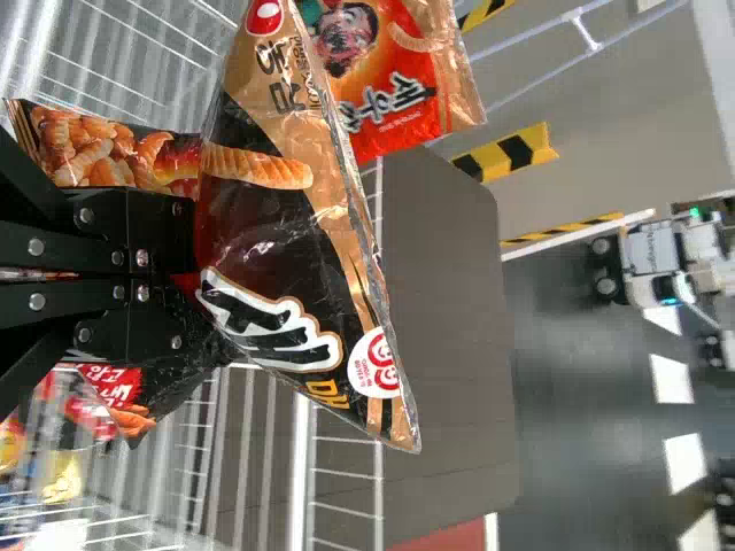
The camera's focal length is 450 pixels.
[INFO] nearest to cam (the spot at pixel x=423, y=49|the spot at pixel x=636, y=98): spot at pixel x=423, y=49
[INFO] camera range to the spot at pixel x=463, y=387 (m): 0.94
[INFO] d_depth(the spot at pixel x=663, y=59, the spot at pixel x=480, y=483) (m): 0.30
[INFO] the spot at pixel x=650, y=91/the spot at pixel x=513, y=29 farther from lens: spot at pixel x=513, y=29
